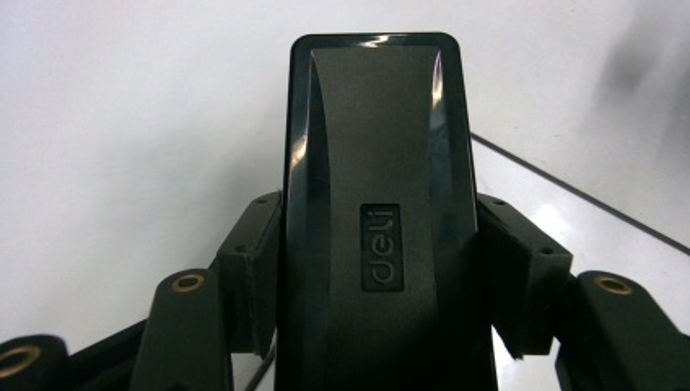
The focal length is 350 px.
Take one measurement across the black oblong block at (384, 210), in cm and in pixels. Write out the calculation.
Actual span ≈ 4.3 cm
Edge pixels: (283, 210), (474, 210)
Apparent span = 474 - 283 = 191 px
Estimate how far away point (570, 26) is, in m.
0.23
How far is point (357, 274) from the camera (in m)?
0.07
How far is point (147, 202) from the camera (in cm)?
16.3
